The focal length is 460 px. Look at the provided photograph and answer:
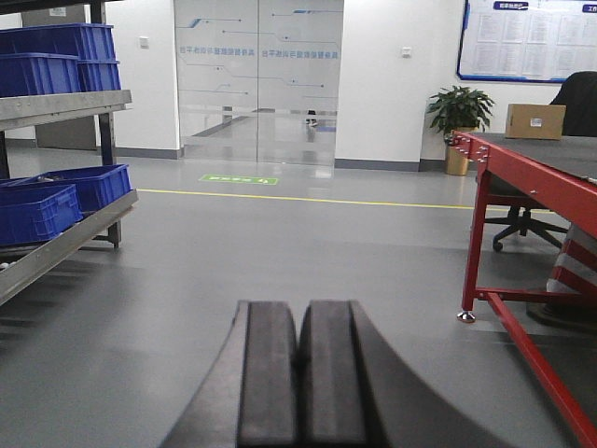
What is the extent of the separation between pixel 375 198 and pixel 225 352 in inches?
156.09

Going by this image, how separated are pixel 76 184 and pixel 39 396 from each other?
1051 millimetres

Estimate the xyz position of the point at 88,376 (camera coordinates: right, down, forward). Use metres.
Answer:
(-0.716, 0.573, 1.582)

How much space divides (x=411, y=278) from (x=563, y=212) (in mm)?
1269

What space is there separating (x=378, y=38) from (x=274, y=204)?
2379 mm

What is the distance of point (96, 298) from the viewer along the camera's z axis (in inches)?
83.10

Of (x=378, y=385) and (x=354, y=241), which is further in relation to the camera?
(x=354, y=241)

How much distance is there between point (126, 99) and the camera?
239.2cm

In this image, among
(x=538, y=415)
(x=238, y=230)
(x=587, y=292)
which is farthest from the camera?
(x=238, y=230)

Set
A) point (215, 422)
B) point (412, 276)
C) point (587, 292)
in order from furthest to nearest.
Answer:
1. point (412, 276)
2. point (587, 292)
3. point (215, 422)

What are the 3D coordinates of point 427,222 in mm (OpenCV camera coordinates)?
(954, 98, 3378)

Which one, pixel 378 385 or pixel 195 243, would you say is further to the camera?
pixel 195 243

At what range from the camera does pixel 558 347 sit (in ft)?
6.084

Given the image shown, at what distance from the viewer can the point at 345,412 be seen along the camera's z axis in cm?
8.1

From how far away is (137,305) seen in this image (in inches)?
81.02

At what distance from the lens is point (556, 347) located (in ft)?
6.084

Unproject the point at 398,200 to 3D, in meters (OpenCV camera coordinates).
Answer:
(0.869, -0.078, 3.952)

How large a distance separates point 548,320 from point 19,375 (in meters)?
2.076

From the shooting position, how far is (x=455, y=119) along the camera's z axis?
191.43 inches

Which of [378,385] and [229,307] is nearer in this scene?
[378,385]

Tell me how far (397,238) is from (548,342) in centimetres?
124.7

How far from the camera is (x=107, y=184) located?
229.0 centimetres

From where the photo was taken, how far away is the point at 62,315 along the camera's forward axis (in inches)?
77.11
